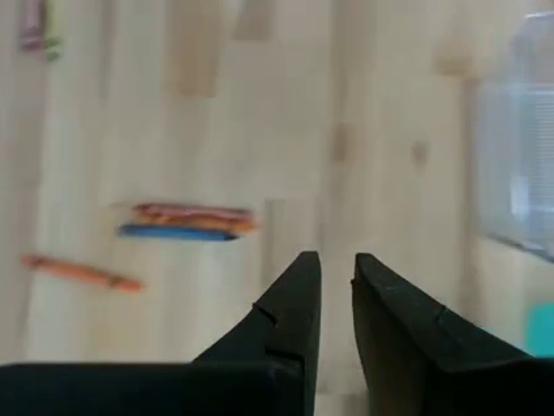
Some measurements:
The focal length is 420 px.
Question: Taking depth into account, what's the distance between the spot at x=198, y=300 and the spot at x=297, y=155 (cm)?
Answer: ~14.1 centimeters

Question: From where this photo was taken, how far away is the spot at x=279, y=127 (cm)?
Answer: ~34.8 centimeters

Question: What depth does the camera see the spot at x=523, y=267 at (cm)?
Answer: ~34.0 centimeters

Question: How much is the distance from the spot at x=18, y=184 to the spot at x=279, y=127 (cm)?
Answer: ~21.2 centimeters

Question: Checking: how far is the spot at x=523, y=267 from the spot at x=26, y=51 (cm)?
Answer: ~44.4 centimeters

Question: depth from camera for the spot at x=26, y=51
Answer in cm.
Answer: ~35.2 centimeters

